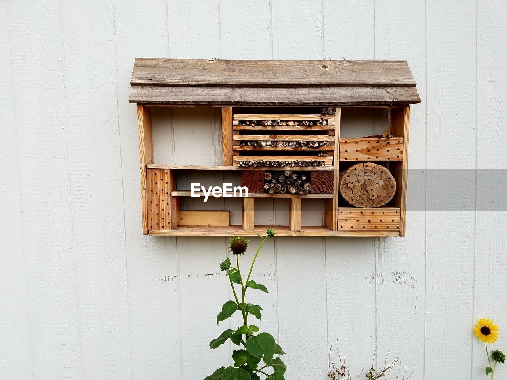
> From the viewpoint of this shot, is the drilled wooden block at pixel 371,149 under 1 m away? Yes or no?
No.
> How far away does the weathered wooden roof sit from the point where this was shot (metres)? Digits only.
1.51
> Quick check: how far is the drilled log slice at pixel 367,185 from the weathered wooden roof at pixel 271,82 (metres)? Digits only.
0.54
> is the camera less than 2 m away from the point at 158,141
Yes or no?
Yes.
